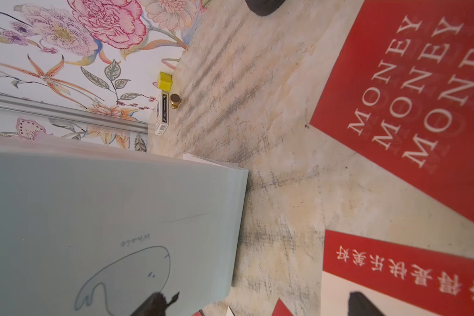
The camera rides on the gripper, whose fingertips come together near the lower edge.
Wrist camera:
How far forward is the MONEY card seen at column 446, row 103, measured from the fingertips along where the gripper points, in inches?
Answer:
2.7 in
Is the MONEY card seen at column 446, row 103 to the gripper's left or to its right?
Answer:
Right
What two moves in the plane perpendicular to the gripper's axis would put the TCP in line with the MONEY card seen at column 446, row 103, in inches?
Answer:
4.1 in right / 2.7 in up
